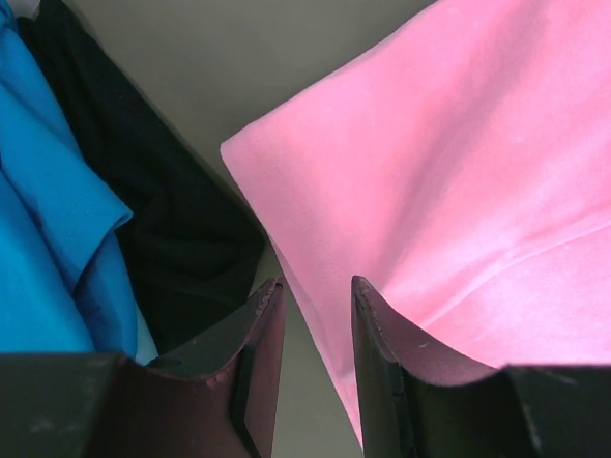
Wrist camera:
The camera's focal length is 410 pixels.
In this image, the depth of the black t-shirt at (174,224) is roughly 215 mm.
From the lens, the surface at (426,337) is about 89 mm away.
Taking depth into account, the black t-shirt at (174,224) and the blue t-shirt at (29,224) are 65 mm apart.
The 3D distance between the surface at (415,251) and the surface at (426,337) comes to 108 mm.
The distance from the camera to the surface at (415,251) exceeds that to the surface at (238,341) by 106 mm.
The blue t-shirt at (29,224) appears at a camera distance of 170 mm.
